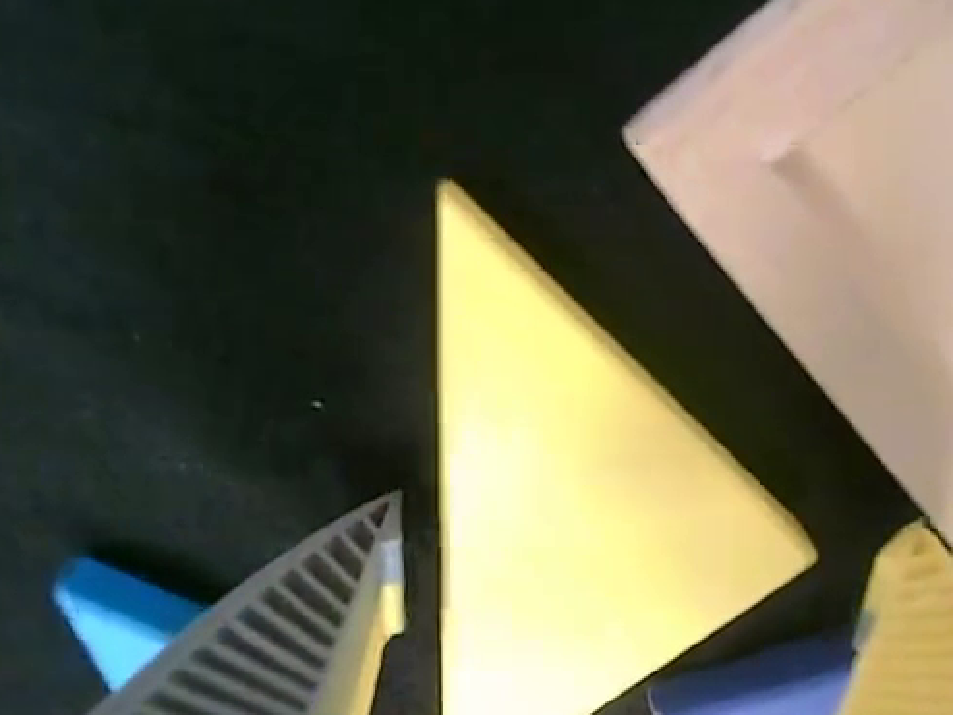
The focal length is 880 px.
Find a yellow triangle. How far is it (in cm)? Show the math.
Position in the image: (559, 489)
Edges: (440, 490), (760, 486)
Size in pixels = sqrt((760 - 440)**2 + (490 - 486)**2) = 320 px
True size ~ 4.0 cm
Distance from the camera = focal length * true size / size in pixels = 880 * 4.0 / 320 = 11.0 cm
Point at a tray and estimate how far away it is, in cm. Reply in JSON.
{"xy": [733, 91], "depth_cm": 8.6}
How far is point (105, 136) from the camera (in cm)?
8.6
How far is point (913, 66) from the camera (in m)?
0.087
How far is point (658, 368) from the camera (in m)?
0.106
